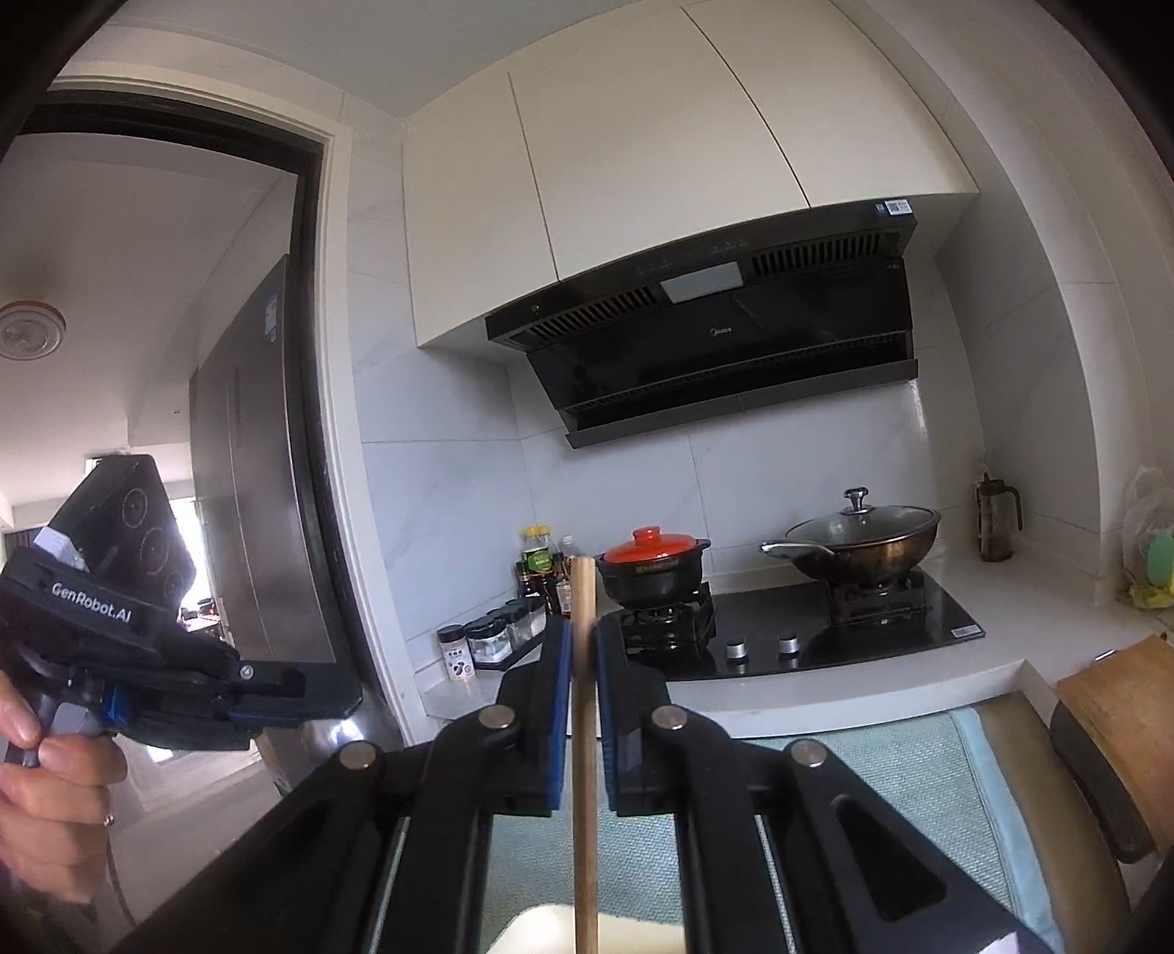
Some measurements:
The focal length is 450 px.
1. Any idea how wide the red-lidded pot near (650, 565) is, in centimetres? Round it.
Approx. 21 centimetres.
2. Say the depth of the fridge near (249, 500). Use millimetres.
Approx. 967 millimetres.
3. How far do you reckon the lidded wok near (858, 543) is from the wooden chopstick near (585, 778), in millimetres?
Approx. 661 millimetres.
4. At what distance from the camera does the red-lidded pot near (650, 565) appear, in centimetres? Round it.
Approx. 83 centimetres.
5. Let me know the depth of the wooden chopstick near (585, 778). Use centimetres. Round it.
Approx. 11 centimetres.
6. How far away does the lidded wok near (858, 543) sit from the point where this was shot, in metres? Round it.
Approx. 0.61 metres.
